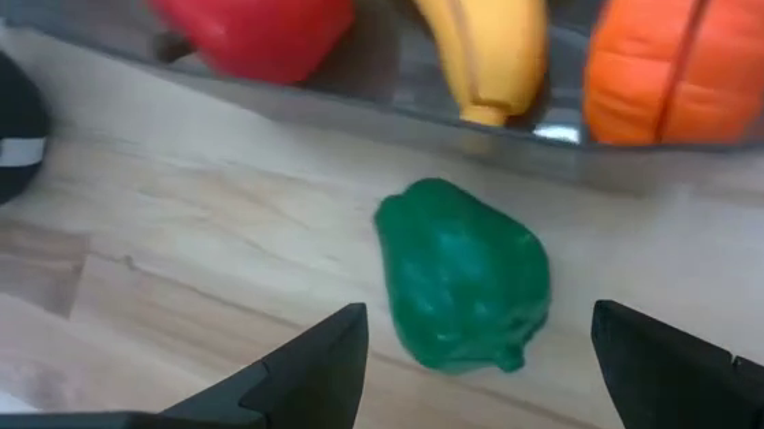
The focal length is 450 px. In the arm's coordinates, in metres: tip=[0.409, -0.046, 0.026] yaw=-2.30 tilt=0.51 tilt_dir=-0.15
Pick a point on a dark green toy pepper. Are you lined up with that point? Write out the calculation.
Dark green toy pepper: at (466, 265)
Where the gripper would land: (481, 317)
Error right in the image ≈ -0.002 m
Error up in the image ≈ 0.013 m
Image right, in the arm's axes = (cos(yaw), sin(yaw)) = (cos(-2.30), sin(-2.30)) = (-0.666, -0.746)
Image up, in the arm's axes = (-sin(yaw), cos(yaw)) = (0.746, -0.666)
Move = error right × image right + error up × image up = -0.002 × (-0.666, -0.746) + 0.013 × (0.746, -0.666) = (0.011, -0.007) m
Goal = tip + move = (0.409, -0.046) + (0.011, -0.007) = (0.420, -0.053) m
Distance to move = √(0.011² + (-0.007)²) = 0.013 m
Lined up (within 0.02 m)? 0.013 < 0.02, so yes
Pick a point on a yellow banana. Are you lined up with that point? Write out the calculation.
Yellow banana: at (487, 25)
Where the gripper would land: (481, 317)
Error right in the image ≈ 0.001 m
Error up in the image ≈ 0.076 m
Image right, in the arm's axes = (cos(yaw), sin(yaw)) = (cos(-2.30), sin(-2.30)) = (-0.666, -0.746)
Image up, in the arm's axes = (-sin(yaw), cos(yaw)) = (0.746, -0.666)
Move = error right × image right + error up × image up = 0.001 × (-0.666, -0.746) + 0.076 × (0.746, -0.666) = (0.056, -0.051) m
Goal = tip + move = (0.409, -0.046) + (0.056, -0.051) = (0.465, -0.097) m
Distance to move = √(0.056² + (-0.051)²) = 0.076 m
Lined up (within 0.02 m)? 0.076 ≥ 0.02, so no
